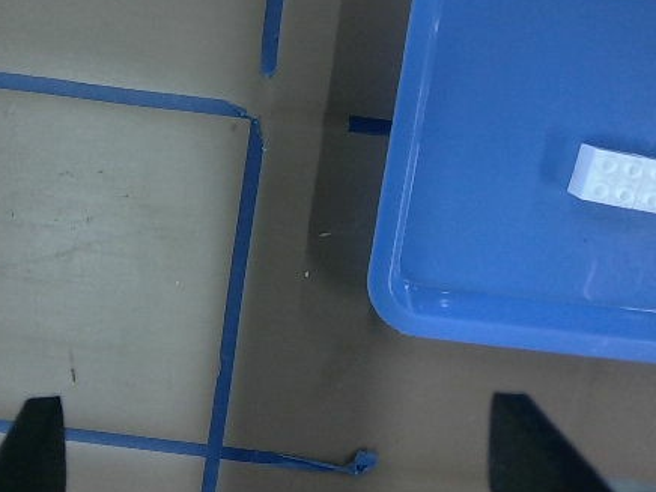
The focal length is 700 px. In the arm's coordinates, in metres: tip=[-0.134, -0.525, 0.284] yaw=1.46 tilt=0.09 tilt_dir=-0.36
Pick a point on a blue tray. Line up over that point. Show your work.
Blue tray: pixel (555, 36)
Going straight down, the gripper lands at: (256, 155)
Offset right in the image ≈ 0.183 m
Offset up in the image ≈ 0.074 m
Image right, in the arm's axes = (cos(yaw), sin(yaw)) = (cos(1.46), sin(1.46)) = (0.111, 0.994)
Image up, in the arm's axes = (-sin(yaw), cos(yaw)) = (-0.994, 0.111)
Move = offset right × image right + offset up × image up = 0.183 × (0.111, 0.994) + 0.074 × (-0.994, 0.111) = (-0.053, 0.190) m
New position = tip + move = (-0.134, -0.525) + (-0.053, 0.190) = (-0.187, -0.335) m
Length of the move = √((-0.053)² + 0.190²) = 0.197 m
Lined up before moving (within 0.02 m)? 0.197 ≥ 0.02, so no
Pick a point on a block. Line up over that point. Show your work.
Block: pixel (622, 179)
Going straight down, the gripper lands at: (256, 155)
Offset right in the image ≈ 0.221 m
Offset up in the image ≈ -0.012 m
Image right, in the arm's axes = (cos(yaw), sin(yaw)) = (cos(1.46), sin(1.46)) = (0.111, 0.994)
Image up, in the arm's axes = (-sin(yaw), cos(yaw)) = (-0.994, 0.111)
Move = offset right × image right + offset up × image up = 0.221 × (0.111, 0.994) + (-0.012) × (-0.994, 0.111) = (0.036, 0.218) m
New position = tip + move = (-0.134, -0.525) + (0.036, 0.218) = (-0.098, -0.307) m
Length of the move = √(0.036² + 0.218²) = 0.221 m
Lined up before moving (within 0.02 m)? 0.221 ≥ 0.02, so no
